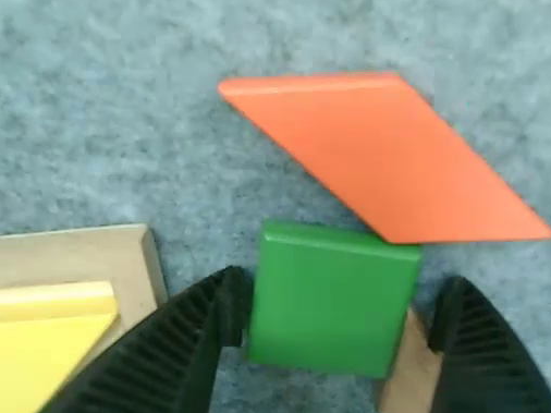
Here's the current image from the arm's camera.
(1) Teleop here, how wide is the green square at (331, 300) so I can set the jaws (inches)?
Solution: roughly 1.4 in
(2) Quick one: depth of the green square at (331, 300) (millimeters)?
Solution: roughly 110 mm
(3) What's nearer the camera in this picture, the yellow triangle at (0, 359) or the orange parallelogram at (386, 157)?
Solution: the orange parallelogram
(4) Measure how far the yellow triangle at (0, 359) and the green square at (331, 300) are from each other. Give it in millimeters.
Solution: roughly 82 mm
